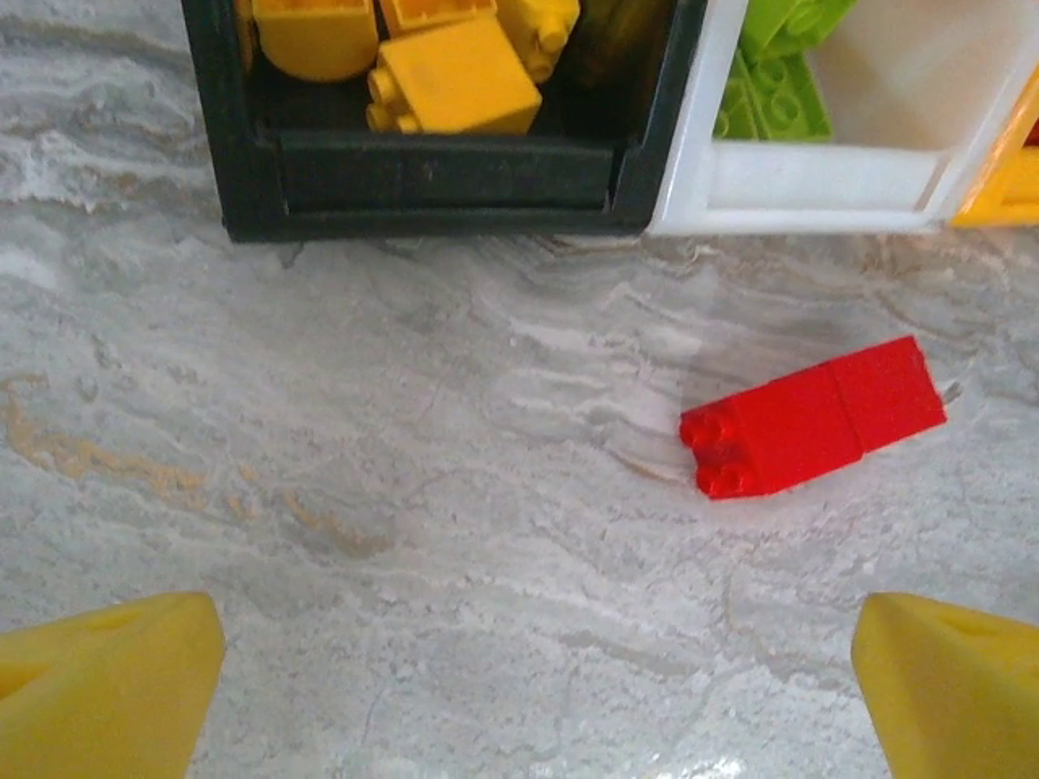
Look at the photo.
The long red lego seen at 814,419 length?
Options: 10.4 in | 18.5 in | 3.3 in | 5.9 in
3.3 in
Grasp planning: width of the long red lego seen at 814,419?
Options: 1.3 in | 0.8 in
1.3 in
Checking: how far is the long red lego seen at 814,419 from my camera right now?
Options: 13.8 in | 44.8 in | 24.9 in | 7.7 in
7.7 in
